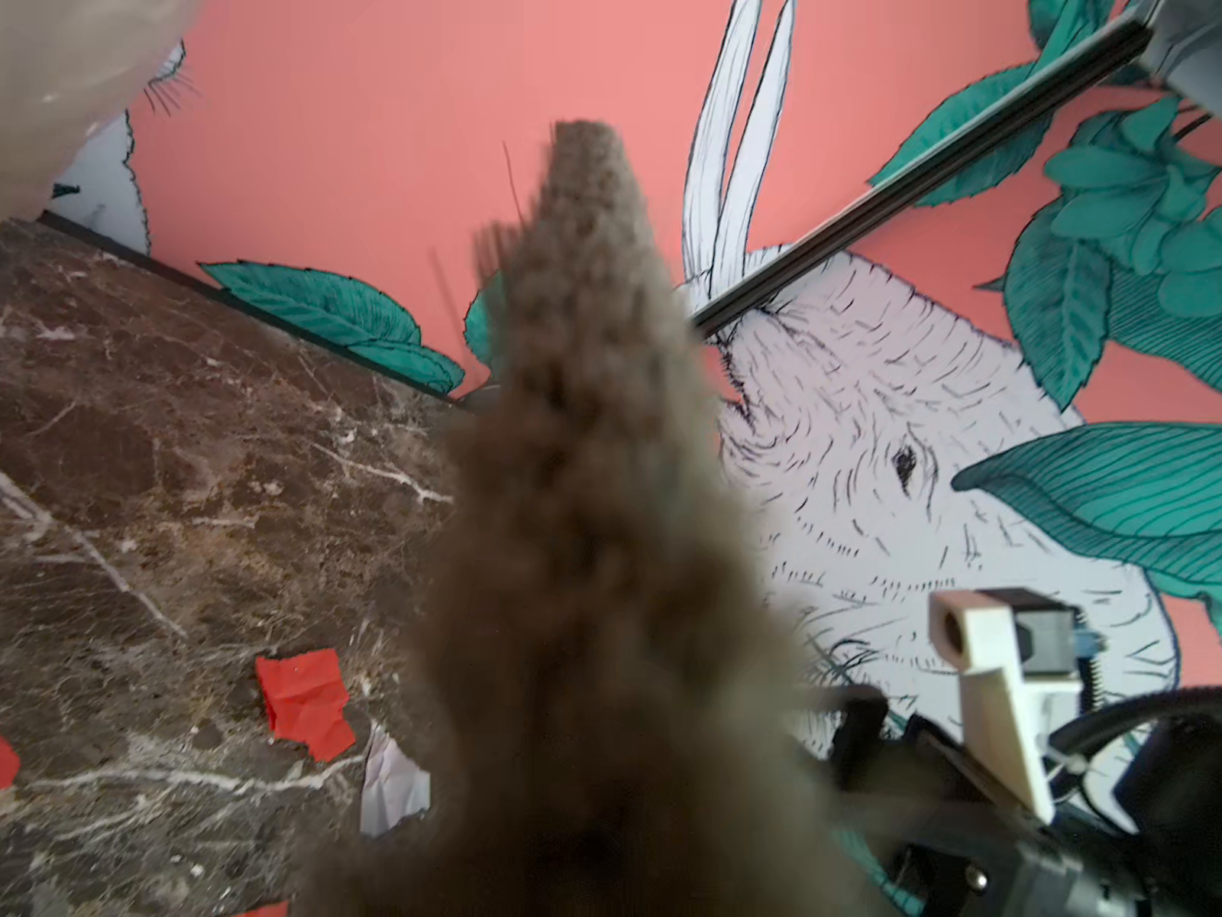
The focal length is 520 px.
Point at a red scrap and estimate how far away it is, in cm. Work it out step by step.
Position in the image: (304, 689)
Edges: (268, 715), (348, 695)
Size in the image = sqrt((348 - 268)^2 + (715 - 695)^2) = 82 px
True size: about 5.3 cm
Depth = focal length * true size / size in the image = 520 * 5.3 / 82 = 33.6 cm
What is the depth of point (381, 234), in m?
0.521
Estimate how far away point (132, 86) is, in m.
0.170
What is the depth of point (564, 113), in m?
0.498
